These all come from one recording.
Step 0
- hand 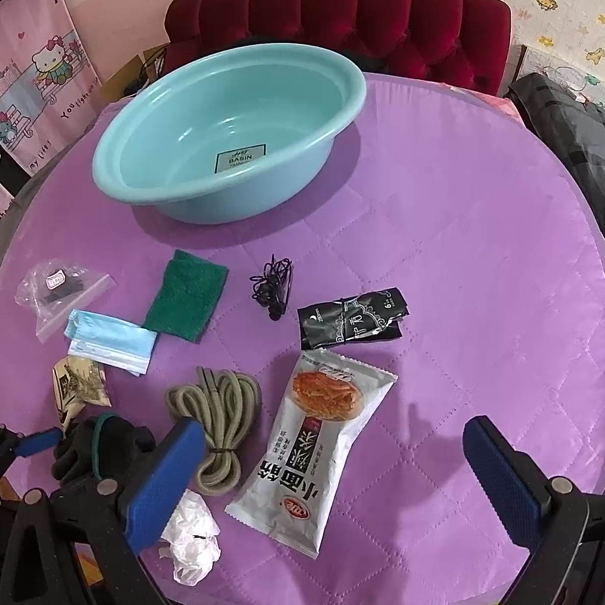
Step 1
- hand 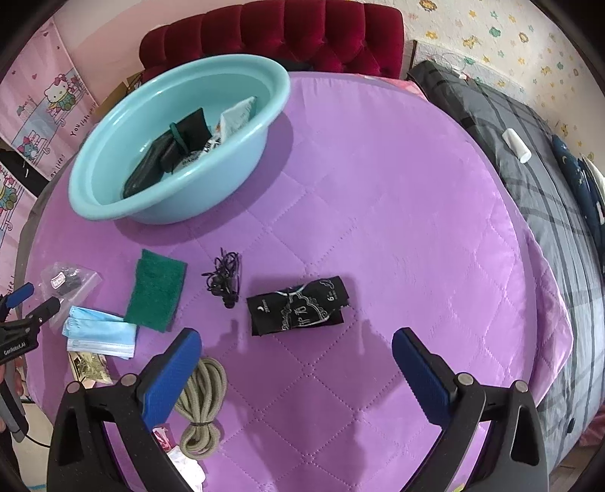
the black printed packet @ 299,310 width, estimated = 0.032m
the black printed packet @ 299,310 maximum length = 0.075m
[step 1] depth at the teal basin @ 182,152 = 0.249m
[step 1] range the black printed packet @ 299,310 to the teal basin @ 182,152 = 0.247m
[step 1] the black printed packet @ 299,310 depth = 0.172m
